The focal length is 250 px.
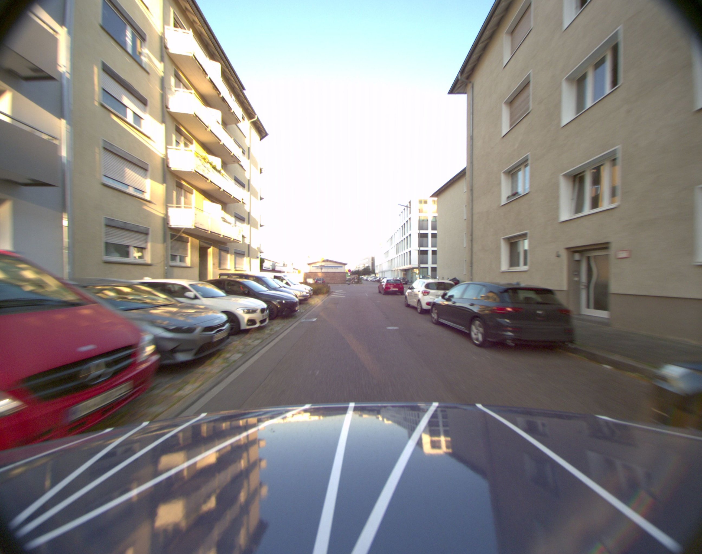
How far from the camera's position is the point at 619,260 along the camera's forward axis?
6341 mm

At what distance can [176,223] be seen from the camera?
11.9 meters

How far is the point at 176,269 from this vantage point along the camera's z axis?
41.3 ft

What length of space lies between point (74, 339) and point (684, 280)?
1000cm

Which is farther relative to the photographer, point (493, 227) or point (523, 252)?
point (493, 227)

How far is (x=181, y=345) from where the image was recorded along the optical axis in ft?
12.6

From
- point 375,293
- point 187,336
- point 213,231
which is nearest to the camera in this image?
point 187,336

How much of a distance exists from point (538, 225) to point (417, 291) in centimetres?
514

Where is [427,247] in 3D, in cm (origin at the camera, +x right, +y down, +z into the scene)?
(1500, -645, 4942)

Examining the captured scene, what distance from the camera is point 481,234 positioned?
13.2 m

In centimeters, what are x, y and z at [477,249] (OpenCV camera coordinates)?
(696, -167, 1373)

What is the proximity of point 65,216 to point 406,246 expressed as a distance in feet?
170

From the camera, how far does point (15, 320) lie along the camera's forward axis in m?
2.30

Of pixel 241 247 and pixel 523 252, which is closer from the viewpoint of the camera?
pixel 523 252

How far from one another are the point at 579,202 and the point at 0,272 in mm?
12720

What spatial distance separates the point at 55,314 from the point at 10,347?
942 millimetres

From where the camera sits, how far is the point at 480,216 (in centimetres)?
1332

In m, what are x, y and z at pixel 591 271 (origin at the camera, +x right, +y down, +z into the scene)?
(7.47, -0.26, 7.69)

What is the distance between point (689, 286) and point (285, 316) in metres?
10.2

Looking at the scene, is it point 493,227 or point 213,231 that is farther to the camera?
point 213,231

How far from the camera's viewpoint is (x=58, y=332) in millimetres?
2421

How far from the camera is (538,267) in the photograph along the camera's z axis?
916 cm

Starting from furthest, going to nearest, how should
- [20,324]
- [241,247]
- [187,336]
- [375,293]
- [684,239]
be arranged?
[375,293] > [241,247] > [684,239] > [187,336] > [20,324]
